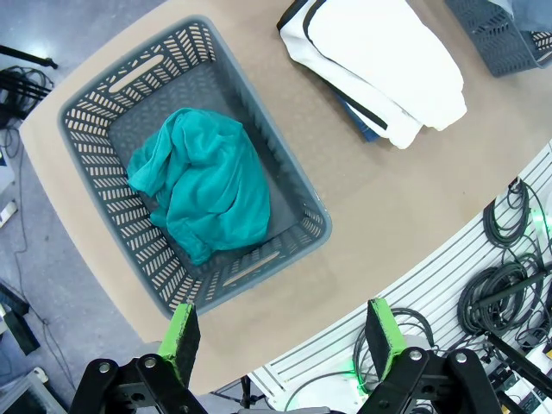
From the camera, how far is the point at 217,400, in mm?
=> 1419 mm
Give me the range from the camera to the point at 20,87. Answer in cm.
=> 89.3 cm
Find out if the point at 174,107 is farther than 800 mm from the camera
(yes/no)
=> no
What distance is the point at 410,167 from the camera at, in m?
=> 0.463 m
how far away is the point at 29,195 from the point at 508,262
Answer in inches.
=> 78.0 in
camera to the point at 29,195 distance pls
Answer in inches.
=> 49.6 in
